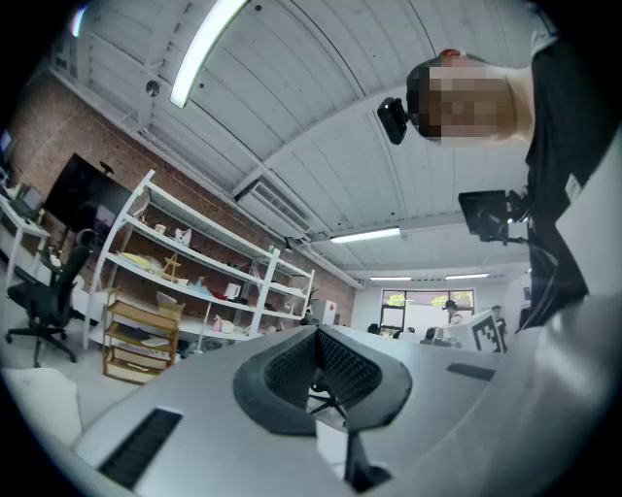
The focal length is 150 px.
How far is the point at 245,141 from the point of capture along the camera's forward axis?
151.8 centimetres

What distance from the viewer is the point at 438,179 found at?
1381mm

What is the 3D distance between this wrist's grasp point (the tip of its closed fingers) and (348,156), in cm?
187.3

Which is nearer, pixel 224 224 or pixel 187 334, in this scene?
pixel 187 334

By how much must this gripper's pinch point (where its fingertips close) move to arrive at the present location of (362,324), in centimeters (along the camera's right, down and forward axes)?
(184.3, 275.0, 496.8)

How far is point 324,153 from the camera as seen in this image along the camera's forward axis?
1557 mm

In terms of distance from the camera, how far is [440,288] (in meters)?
3.911

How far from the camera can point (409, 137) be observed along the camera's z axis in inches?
43.55

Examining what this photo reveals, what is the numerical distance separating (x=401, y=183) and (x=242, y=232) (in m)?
2.630

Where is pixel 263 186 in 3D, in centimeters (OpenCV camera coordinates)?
(-71.6, -93.6, 197.6)

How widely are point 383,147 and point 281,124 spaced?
1127mm

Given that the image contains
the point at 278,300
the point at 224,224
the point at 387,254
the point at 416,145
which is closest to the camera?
the point at 416,145

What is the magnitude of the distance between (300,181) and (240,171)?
99.5 centimetres

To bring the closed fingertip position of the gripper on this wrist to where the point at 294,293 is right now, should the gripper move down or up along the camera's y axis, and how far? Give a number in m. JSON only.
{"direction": "down", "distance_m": 0.704}

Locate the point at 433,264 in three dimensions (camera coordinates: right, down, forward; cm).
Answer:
(301.7, 33.9, 305.9)

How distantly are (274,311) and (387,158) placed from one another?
2.732 meters

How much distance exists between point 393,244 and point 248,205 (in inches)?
117.69

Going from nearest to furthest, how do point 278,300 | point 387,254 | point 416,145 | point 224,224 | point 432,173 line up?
point 416,145, point 432,173, point 224,224, point 278,300, point 387,254

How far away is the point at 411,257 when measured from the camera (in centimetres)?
327.3

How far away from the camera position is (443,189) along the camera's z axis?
1.476m

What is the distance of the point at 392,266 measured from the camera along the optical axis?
12.198ft

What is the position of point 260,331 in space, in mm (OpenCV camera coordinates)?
(-938, 1453, 2368)

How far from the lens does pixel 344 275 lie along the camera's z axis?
14.402 feet

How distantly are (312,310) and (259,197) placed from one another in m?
2.649

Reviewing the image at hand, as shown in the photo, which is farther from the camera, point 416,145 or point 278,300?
point 278,300

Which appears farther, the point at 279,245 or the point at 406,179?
the point at 279,245

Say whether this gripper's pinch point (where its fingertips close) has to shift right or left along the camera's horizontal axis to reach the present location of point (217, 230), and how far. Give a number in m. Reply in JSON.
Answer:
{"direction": "left", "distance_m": 1.245}
